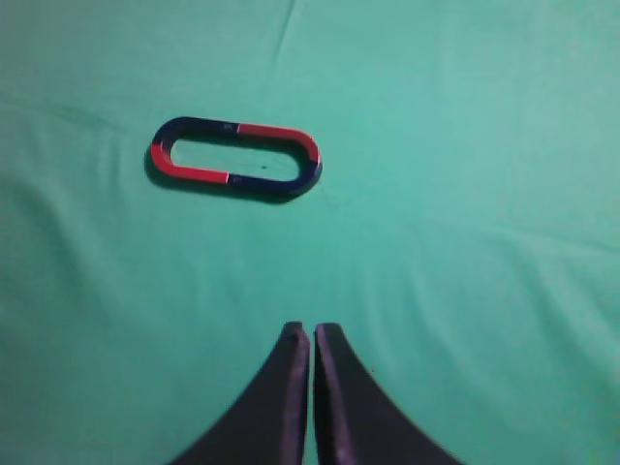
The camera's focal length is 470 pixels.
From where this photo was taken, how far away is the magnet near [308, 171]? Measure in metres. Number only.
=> 0.465
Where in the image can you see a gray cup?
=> Not in this picture.
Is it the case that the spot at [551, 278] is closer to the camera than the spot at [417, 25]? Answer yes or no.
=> Yes.
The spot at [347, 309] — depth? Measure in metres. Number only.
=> 0.442
